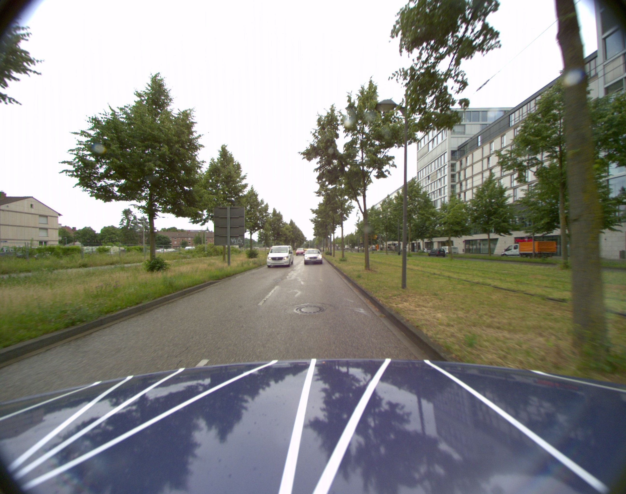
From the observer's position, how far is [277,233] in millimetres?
53612

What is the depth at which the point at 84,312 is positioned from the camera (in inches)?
200

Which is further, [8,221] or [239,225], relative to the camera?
[8,221]

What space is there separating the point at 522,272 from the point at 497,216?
2340 centimetres

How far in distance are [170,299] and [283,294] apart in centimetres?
358

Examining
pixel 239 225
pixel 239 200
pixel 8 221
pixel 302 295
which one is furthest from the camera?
pixel 8 221

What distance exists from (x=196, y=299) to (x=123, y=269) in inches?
365

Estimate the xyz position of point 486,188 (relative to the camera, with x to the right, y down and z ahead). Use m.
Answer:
(25.53, -8.97, 32.52)

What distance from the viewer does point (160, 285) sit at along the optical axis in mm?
7526

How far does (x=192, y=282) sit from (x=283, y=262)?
30.9 feet

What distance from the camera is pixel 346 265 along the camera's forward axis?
16.7 m

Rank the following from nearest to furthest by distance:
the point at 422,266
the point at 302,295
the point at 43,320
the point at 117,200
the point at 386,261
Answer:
the point at 43,320
the point at 302,295
the point at 117,200
the point at 422,266
the point at 386,261

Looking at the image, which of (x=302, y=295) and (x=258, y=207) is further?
(x=258, y=207)

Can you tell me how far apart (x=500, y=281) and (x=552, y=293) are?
2.60 meters

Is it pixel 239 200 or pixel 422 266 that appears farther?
pixel 239 200

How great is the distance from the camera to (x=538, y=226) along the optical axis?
24.9 m

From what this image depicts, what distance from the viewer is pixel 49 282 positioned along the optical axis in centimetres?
941

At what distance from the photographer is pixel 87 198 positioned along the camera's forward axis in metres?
9.83

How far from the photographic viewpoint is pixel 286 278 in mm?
12114

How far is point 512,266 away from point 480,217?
21.3 metres

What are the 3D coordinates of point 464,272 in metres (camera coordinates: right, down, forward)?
(8.07, 1.27, 11.84)

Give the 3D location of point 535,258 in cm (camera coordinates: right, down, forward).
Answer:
(2446, 96, 2426)

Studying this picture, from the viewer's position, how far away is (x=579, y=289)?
234 cm
